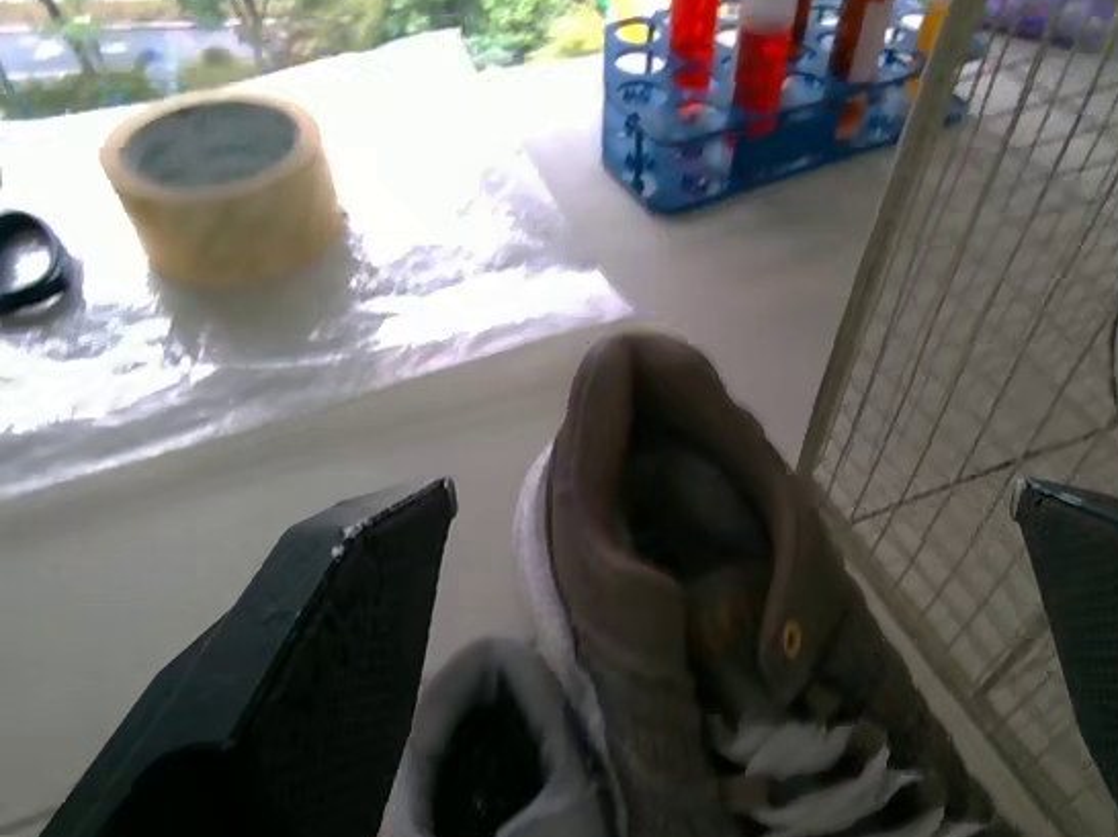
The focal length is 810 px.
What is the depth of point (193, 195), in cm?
34.4
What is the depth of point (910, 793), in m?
0.189
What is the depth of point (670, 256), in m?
0.409
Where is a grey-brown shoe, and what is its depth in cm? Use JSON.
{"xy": [793, 795], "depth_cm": 18.5}
